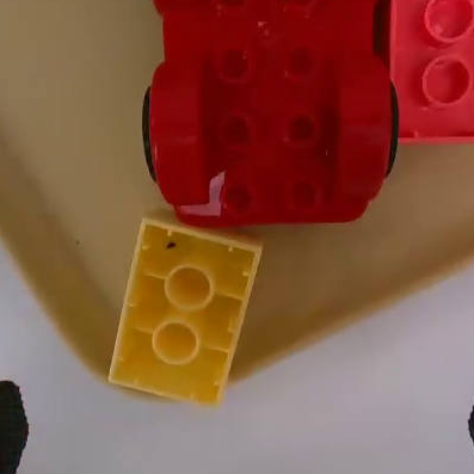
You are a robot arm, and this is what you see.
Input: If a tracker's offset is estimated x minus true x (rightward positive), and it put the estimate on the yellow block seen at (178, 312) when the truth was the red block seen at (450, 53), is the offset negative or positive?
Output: negative
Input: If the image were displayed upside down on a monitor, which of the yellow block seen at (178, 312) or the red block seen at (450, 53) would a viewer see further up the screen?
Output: the yellow block
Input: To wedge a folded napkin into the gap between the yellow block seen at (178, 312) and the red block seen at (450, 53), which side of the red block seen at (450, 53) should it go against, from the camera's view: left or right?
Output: left
